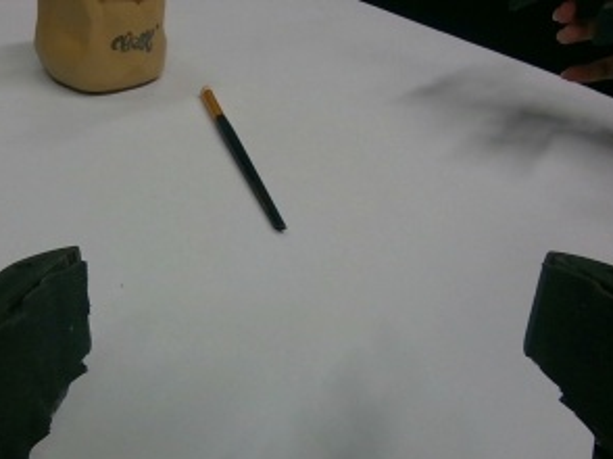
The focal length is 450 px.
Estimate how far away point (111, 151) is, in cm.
24.8
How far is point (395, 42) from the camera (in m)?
0.52
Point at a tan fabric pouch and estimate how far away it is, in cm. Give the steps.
Location: (101, 38)
Endpoints: (36, 46), (165, 46)
Apparent size = 165 - 36 = 129 px
Actual size ~ 8.1 cm
Depth = focal length * actual size / apparent size = 450 * 8.1 / 129 = 28.3 cm
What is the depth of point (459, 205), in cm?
27.6
